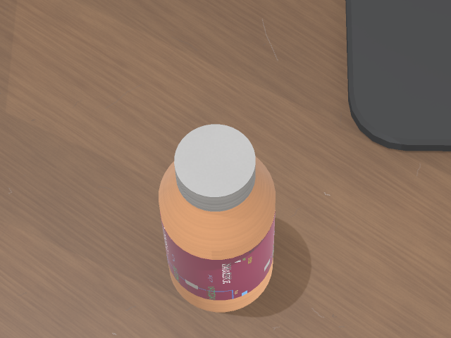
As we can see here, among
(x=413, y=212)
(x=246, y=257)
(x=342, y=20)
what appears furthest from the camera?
(x=342, y=20)

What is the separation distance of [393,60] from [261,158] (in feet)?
0.251

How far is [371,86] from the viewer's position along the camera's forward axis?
23.38 inches

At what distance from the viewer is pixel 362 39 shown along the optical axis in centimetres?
60.5

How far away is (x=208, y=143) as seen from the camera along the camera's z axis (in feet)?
1.573

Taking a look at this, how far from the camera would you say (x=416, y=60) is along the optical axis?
599 mm

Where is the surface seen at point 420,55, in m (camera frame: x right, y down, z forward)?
(0.090, -0.052, 0.600)

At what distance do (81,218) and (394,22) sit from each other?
0.567ft

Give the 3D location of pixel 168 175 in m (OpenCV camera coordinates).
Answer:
(-0.022, 0.003, 0.501)

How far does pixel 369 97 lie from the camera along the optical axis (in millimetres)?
591

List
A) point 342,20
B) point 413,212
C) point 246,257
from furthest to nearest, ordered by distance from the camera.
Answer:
point 342,20 → point 413,212 → point 246,257

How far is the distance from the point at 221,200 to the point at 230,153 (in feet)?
0.060

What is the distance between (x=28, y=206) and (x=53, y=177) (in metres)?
0.018

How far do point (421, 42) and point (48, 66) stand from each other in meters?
0.175

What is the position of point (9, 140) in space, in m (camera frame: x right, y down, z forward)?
(-0.099, -0.013, 0.596)

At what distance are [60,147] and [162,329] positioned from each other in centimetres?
10.1

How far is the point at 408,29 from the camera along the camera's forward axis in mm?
607

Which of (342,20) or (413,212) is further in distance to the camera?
(342,20)

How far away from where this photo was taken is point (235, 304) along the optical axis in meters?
0.552

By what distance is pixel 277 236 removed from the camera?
57.3cm

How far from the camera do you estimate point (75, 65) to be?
0.613 meters

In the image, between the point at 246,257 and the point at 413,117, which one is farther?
the point at 413,117
